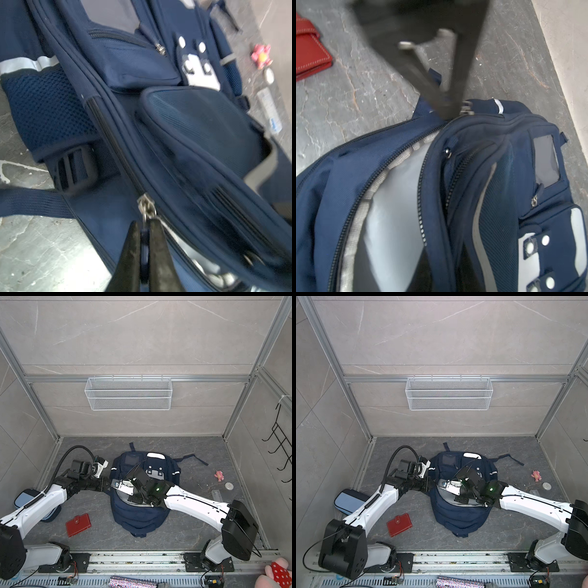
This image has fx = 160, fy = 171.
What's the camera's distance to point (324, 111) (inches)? 9.0
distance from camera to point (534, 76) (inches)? 16.6
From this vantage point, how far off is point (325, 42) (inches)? 9.8
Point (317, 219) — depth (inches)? 5.1
